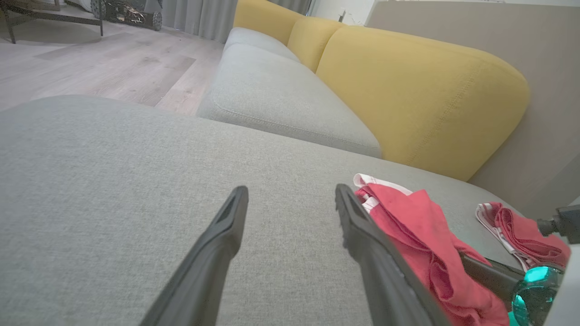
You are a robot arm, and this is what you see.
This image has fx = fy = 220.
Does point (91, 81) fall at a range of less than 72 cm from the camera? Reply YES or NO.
NO
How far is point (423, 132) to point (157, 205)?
68.8 cm
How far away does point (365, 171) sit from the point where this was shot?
39.5 cm
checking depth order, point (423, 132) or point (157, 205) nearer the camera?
Point (157, 205)
